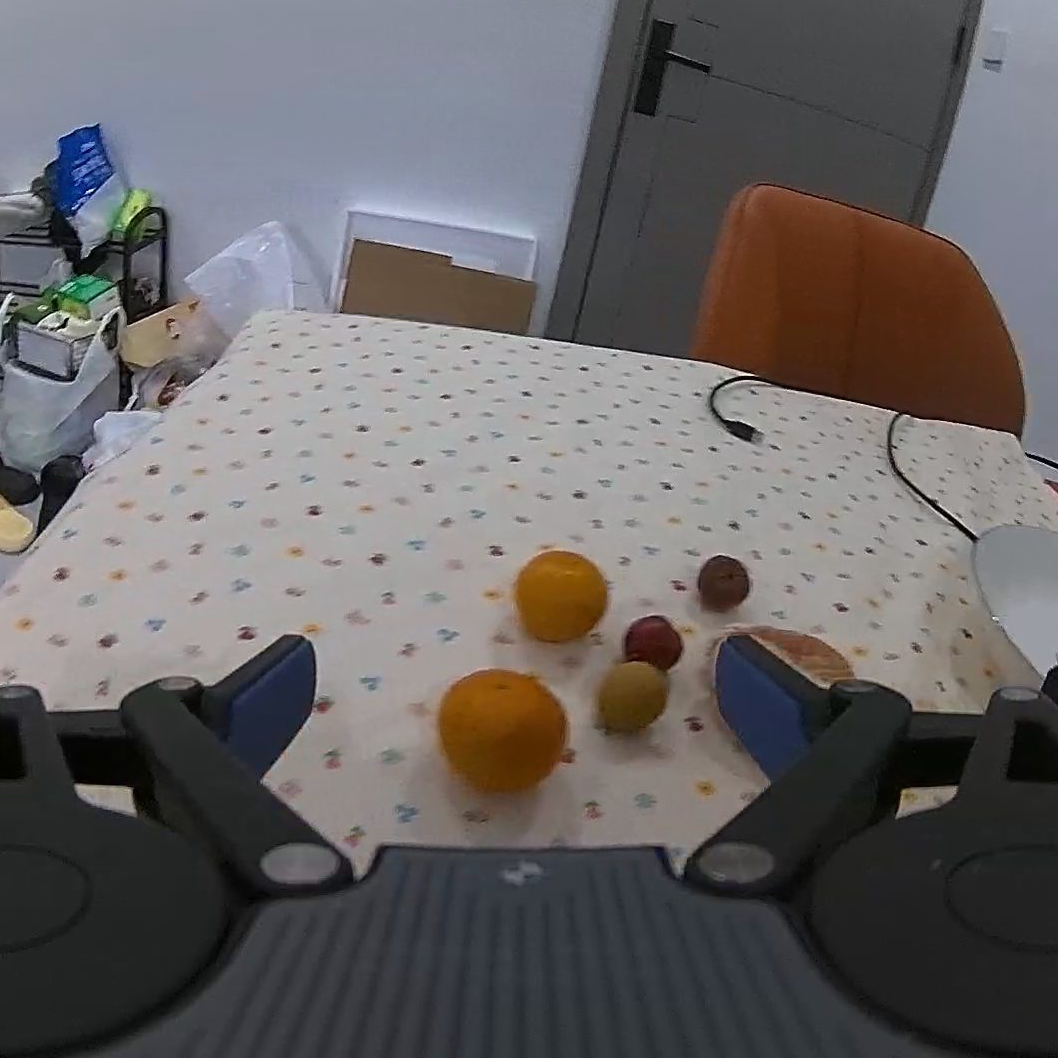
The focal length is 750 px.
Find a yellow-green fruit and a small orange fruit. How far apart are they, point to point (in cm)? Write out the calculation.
Yellow-green fruit: at (635, 688), depth: about 26.3 cm
Small orange fruit: at (502, 725), depth: about 22.2 cm
Gap in the image plane: about 4.8 cm
Depth gap = 26.3 - 22.2 = 4.1 cm
Straight-line distance = sqrt(gap in the image plane^2 + depth gap^2) = sqrt(4.8^2 + 4.1^2) = 6.3 cm
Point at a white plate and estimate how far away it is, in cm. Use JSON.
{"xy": [1057, 598], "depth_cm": 37.8}
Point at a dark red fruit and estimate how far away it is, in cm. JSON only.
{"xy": [652, 639], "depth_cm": 28.9}
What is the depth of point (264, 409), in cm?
42.3
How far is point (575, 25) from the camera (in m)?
1.46
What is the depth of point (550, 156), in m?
1.62
